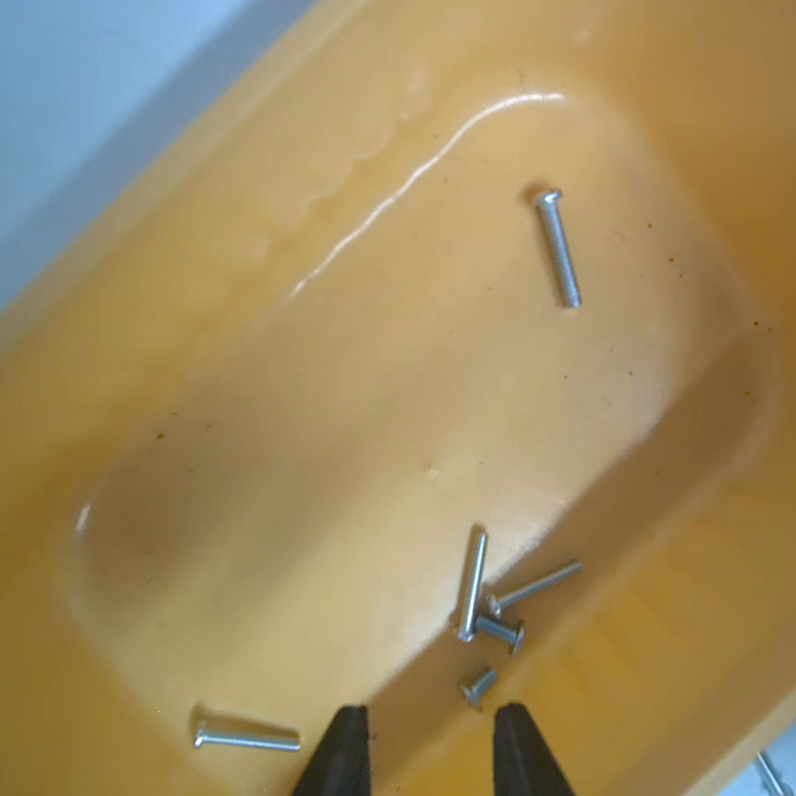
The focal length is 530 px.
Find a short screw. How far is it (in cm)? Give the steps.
Pixel: (206, 736)
Endpoints: (195, 734), (299, 738)
Size in the image = sqrt((299 - 195)**2 + (738 - 734)**2) = 104 px
Real size ~ 3.2 cm
Distance = focal length * real size / size in the image = 530 * 3.2 / 104 = 16.3 cm
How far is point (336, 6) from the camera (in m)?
0.10
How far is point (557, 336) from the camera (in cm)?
16.6
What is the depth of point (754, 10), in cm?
11.2
